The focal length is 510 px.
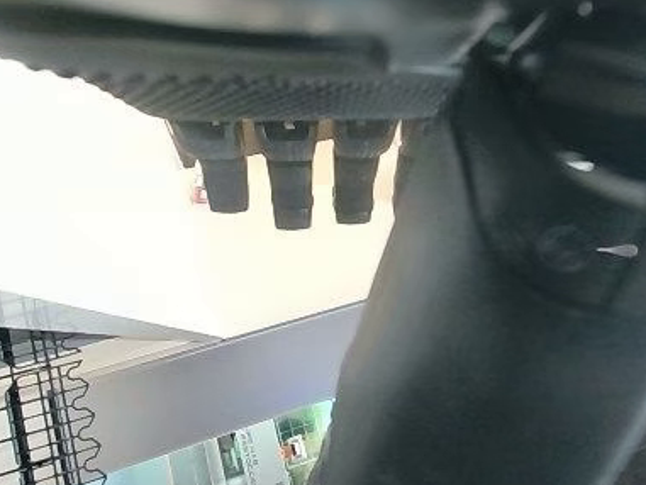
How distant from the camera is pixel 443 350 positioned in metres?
0.07

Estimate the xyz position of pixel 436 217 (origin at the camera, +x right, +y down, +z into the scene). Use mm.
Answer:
(14, -3, 63)

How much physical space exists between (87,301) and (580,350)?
0.25 meters

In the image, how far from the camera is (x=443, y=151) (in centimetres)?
6.1

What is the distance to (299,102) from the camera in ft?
0.23

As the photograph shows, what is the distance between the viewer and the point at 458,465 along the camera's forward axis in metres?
0.07

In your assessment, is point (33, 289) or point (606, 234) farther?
point (33, 289)

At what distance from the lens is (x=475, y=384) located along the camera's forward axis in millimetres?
65

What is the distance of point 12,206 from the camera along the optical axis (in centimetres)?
20.6

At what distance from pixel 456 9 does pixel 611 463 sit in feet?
0.20

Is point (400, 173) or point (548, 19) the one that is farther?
point (400, 173)

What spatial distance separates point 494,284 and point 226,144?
6.7cm

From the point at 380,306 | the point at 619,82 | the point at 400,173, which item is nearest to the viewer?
the point at 619,82

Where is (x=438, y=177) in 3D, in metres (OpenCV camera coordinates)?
(0.014, -0.008, 0.062)

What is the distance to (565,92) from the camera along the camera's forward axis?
2.18 inches

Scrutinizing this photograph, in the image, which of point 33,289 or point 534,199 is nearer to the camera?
point 534,199

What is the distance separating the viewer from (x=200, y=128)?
0.325 ft

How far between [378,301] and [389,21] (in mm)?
39

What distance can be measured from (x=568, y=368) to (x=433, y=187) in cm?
2.8

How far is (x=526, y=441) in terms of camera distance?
6.7 centimetres

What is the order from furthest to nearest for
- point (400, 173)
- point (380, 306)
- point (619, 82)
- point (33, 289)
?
point (33, 289), point (400, 173), point (380, 306), point (619, 82)

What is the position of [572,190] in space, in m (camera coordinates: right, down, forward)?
(0.026, -0.005, 0.054)
